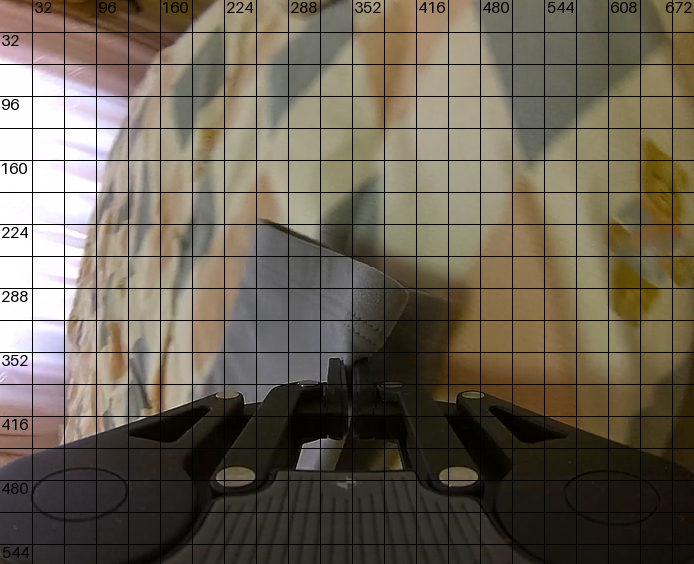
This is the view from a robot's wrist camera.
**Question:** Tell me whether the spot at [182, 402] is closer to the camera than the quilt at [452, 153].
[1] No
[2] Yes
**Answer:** [1]

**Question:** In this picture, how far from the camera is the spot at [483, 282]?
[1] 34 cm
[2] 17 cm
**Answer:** [2]

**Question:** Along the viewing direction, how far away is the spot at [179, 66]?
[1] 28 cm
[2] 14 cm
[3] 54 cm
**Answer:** [3]

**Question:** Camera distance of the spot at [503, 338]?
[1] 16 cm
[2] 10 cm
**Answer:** [1]

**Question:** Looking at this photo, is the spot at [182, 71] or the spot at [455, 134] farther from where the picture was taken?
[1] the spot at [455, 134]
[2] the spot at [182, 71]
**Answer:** [2]

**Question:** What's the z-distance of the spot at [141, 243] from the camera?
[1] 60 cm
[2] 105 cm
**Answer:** [1]

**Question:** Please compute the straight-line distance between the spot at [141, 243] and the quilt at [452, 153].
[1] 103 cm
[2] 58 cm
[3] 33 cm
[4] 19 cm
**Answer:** [2]

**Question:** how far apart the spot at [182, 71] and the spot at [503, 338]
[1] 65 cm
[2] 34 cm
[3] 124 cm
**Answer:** [1]

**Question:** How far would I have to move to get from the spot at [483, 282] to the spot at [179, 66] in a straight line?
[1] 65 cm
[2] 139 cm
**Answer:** [1]

